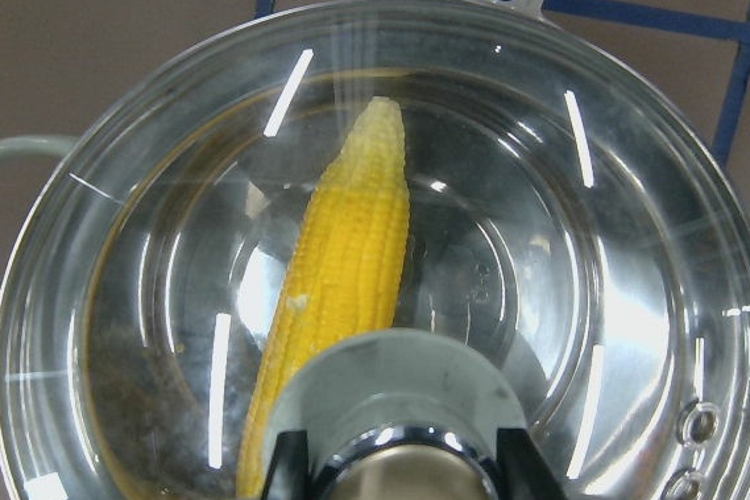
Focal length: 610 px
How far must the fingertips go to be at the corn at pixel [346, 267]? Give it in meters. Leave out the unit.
0.09
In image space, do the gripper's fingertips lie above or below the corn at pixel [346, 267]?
below
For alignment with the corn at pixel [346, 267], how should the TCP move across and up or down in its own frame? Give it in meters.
0.02 to the left, 0.04 up
